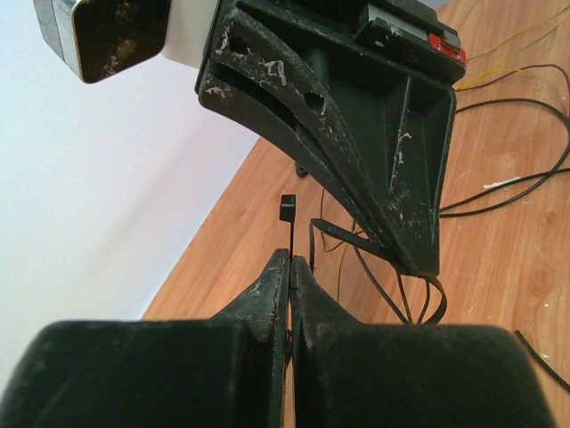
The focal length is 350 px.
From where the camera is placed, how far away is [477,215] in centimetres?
26.3

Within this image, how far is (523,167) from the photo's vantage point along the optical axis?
10.43 inches

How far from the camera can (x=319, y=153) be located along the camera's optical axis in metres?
0.139

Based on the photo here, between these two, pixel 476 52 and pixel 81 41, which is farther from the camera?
pixel 476 52

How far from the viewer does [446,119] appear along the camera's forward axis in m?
0.144

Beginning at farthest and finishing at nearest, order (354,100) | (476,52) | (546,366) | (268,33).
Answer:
(476,52)
(546,366)
(354,100)
(268,33)

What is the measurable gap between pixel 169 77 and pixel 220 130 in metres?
0.113

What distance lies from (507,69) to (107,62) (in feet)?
1.198

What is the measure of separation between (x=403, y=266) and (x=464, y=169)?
8.02 inches

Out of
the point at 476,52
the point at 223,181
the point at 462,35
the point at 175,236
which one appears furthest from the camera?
the point at 223,181

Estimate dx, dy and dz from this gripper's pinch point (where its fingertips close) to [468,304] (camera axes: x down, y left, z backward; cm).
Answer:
(3.8, -11.7, -7.6)

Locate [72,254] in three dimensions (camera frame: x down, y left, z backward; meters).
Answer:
(0.047, 0.276, -0.437)

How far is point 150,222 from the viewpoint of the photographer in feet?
1.662

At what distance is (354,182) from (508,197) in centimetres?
18.6

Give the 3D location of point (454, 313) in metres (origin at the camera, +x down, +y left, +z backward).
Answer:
(0.063, -0.108, -0.227)

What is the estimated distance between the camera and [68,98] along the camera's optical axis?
0.437m

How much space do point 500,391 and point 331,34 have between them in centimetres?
12.5

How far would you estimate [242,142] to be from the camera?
2.047ft

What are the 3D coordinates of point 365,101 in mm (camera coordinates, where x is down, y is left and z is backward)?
(-47, -31, -142)

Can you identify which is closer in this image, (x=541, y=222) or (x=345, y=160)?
(x=345, y=160)

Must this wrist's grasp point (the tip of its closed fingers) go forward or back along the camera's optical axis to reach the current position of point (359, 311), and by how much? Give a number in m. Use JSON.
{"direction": "forward", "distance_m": 0.124}

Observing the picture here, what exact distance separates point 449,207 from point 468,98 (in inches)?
5.73

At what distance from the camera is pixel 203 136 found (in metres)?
0.573

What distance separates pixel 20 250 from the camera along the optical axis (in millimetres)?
400

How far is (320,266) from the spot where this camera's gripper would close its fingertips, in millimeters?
186

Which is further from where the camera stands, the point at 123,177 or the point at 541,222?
the point at 123,177

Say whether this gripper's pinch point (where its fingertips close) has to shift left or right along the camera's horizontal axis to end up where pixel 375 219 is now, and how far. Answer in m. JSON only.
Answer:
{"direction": "right", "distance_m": 0.033}
